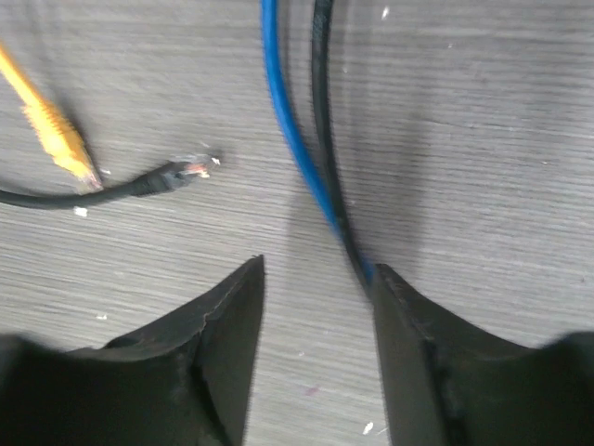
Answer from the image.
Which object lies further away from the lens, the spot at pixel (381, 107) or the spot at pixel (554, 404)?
spot at pixel (381, 107)
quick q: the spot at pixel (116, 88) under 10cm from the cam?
Nope.
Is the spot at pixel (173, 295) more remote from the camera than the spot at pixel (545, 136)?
Yep.
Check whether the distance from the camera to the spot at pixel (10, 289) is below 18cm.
Nope.
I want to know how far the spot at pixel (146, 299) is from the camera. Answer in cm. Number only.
22.1
